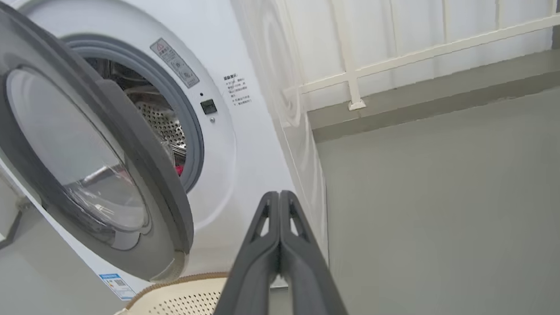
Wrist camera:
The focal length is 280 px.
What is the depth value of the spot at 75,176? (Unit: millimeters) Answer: approximately 574 mm
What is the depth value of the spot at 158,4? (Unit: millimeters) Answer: approximately 386 mm
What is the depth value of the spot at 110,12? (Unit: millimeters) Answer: approximately 412 mm
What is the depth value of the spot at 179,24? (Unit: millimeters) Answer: approximately 395 mm
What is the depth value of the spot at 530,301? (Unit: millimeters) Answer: approximately 481 mm
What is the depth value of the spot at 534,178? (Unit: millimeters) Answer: approximately 731 mm
